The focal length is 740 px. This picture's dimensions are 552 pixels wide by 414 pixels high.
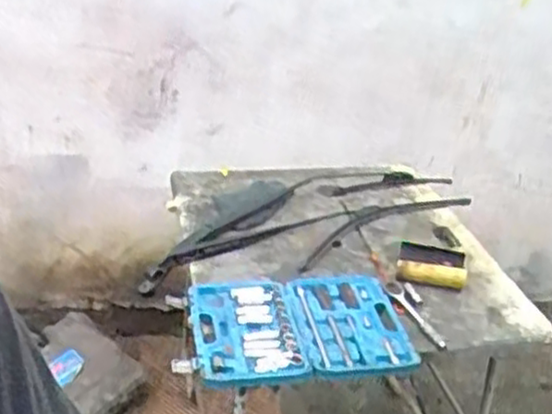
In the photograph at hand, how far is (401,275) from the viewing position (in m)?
1.595

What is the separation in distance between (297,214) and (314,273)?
1.065ft

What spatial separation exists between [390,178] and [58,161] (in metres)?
0.991

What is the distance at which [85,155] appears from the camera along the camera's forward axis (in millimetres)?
2199

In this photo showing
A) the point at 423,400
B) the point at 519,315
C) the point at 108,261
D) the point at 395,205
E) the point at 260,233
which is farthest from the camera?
the point at 108,261

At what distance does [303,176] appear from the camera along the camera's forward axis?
6.403ft

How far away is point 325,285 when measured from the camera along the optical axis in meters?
1.505

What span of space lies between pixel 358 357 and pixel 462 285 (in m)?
0.383

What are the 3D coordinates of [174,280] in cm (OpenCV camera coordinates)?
(-21.2, 15.3, 153.5)

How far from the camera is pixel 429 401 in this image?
84.89 inches

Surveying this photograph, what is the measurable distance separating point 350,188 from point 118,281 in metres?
0.909

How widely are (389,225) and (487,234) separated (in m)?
1.152

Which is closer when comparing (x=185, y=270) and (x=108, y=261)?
(x=185, y=270)

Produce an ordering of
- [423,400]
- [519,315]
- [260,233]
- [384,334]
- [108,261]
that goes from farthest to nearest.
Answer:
1. [108,261]
2. [423,400]
3. [260,233]
4. [519,315]
5. [384,334]

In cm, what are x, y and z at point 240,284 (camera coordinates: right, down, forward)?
(-7.2, 15.8, 151.9)

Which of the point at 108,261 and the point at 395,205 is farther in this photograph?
the point at 108,261

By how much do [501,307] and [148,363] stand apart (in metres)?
1.107

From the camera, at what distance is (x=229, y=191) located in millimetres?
1894

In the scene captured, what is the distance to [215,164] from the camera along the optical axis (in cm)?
223.3

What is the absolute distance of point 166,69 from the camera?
205.0cm

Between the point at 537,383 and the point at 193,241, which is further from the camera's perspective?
the point at 537,383

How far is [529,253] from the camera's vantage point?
2.805 metres

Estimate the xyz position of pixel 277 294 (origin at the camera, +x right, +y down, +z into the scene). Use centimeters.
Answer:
(0.4, 17.1, 145.4)
